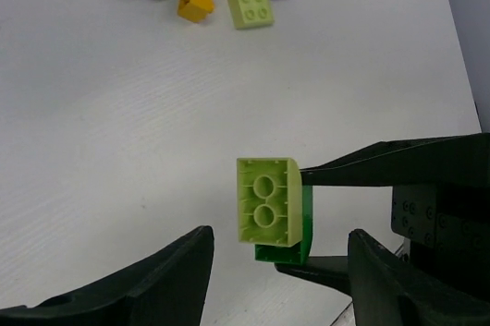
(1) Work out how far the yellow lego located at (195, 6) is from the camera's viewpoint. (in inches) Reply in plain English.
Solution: From the lens, the yellow lego located at (195, 6) is about 12.2 in away.
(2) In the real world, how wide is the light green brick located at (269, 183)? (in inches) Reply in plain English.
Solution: Side to side, the width of the light green brick located at (269, 183) is about 1.4 in.
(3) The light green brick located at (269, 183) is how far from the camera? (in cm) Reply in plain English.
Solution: From where the picture was taken, the light green brick located at (269, 183) is about 19.6 cm away.
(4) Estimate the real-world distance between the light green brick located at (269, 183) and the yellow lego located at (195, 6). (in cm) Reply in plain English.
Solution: A string stretched from the light green brick located at (269, 183) to the yellow lego located at (195, 6) would measure 20.6 cm.
